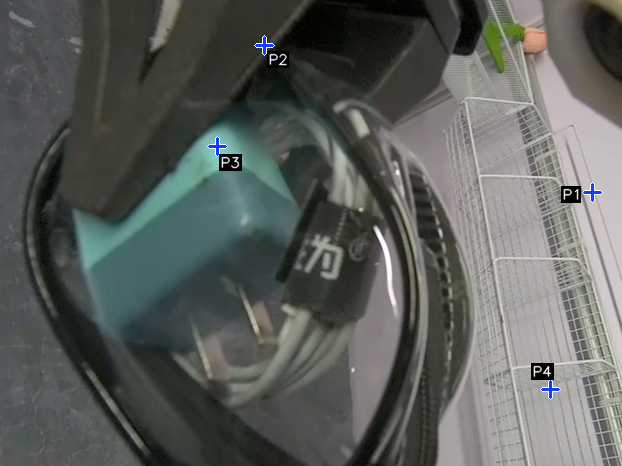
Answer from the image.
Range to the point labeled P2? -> approx. 81 mm
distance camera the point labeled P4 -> approx. 484 mm
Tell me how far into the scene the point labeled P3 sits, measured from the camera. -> approx. 85 mm
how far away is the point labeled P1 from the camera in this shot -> approx. 536 mm
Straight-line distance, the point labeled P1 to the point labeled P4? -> approx. 260 mm
